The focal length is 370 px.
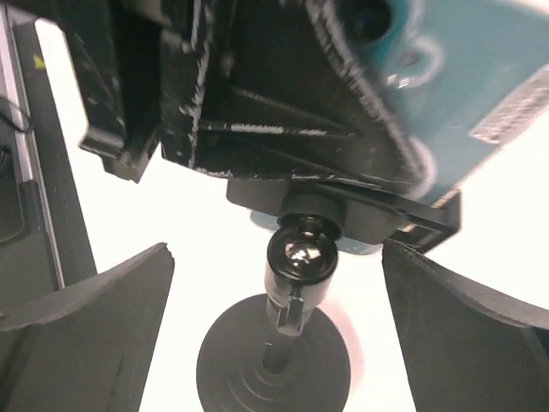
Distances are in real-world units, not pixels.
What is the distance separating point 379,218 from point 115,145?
93mm

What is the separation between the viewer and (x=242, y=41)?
0.284 feet

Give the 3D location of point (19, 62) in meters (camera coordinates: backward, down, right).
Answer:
(-0.479, -0.186, -0.330)

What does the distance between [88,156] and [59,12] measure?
0.359 meters

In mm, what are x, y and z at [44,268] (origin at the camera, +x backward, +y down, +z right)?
(-333, 56, -207)

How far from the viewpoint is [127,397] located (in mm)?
108

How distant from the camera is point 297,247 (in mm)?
131

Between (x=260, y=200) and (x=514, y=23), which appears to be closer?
(x=514, y=23)

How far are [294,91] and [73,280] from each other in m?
0.312

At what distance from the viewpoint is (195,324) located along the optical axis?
0.999 feet

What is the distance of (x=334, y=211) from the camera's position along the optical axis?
0.438 ft

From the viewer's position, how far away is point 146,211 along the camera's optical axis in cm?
35.8

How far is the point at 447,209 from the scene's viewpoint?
0.457ft

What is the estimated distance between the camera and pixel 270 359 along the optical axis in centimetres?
27.1

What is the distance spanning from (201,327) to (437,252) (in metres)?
0.214

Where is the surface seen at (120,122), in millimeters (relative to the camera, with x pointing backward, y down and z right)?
(-94, -21, -39)

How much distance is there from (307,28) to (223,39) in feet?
0.061

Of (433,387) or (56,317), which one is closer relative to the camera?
(56,317)

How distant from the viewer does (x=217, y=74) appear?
89 millimetres

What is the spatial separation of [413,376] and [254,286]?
0.211 meters

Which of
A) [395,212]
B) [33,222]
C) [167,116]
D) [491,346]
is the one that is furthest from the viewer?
[33,222]

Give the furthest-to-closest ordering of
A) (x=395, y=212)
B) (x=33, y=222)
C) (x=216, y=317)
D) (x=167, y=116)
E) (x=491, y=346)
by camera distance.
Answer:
(x=33, y=222)
(x=216, y=317)
(x=395, y=212)
(x=167, y=116)
(x=491, y=346)

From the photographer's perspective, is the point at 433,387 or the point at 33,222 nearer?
the point at 433,387
